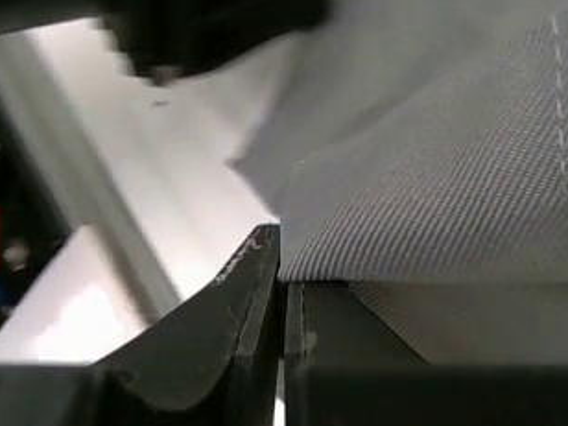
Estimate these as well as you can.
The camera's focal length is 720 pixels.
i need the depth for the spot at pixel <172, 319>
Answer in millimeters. I'd estimate 98 mm.
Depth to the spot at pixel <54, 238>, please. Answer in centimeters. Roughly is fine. The spot at pixel <54, 238> sits about 47 cm away.
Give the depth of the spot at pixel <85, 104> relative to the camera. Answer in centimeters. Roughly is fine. Estimated at 46 cm.
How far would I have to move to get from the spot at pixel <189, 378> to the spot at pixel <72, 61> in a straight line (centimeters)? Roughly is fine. Around 42 cm, point to point.
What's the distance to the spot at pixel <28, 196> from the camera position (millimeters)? It's about 486 mm away.
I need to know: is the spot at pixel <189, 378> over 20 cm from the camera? nope
